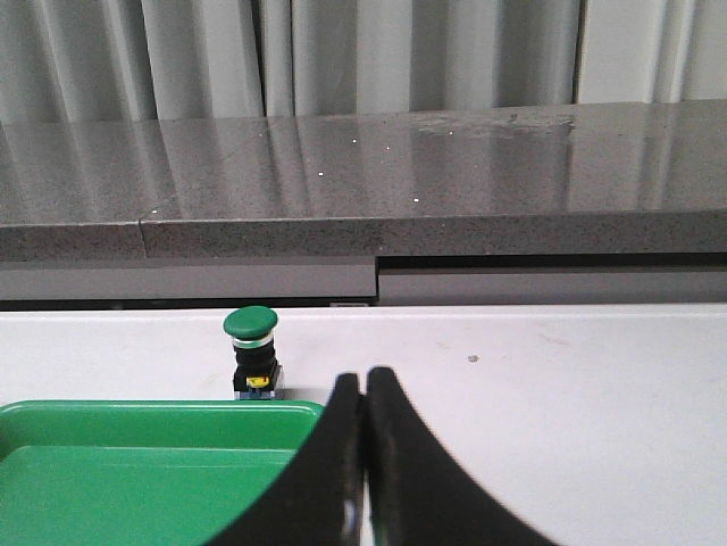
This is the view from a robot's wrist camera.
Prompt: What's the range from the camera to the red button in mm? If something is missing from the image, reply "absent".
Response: absent

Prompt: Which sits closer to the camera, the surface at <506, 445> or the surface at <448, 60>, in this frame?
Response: the surface at <506, 445>

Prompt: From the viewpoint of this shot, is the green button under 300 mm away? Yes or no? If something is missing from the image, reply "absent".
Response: no

